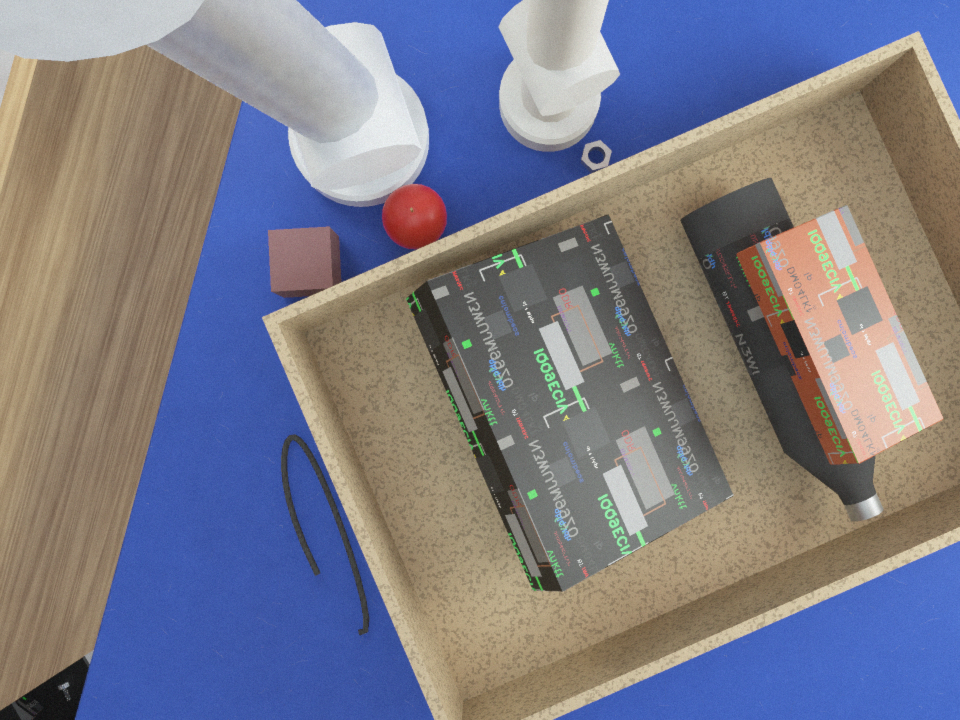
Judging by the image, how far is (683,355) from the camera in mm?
927

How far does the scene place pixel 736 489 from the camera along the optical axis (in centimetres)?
92.2

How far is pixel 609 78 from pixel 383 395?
35.5 centimetres

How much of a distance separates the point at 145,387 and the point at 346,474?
58.2cm

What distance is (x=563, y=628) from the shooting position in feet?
3.02

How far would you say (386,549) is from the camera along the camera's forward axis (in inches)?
33.91

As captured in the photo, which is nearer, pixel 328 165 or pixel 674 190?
pixel 328 165

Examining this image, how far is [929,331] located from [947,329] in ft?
0.06

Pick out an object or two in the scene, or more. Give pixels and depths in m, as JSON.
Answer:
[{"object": "nut", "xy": [600, 148], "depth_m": 0.927}]

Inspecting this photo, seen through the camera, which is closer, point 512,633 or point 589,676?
point 589,676

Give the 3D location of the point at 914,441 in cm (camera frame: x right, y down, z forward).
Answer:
(41.1, 7.7, 92.2)

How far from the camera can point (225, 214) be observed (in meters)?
0.94

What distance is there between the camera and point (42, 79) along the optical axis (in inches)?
33.44

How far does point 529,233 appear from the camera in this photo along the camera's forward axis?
927mm

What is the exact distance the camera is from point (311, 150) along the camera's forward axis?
805 millimetres

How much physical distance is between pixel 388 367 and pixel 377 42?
295 mm

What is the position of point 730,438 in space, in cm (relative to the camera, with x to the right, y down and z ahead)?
(23.7, 7.4, 92.4)

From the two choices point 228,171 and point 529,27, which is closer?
point 529,27
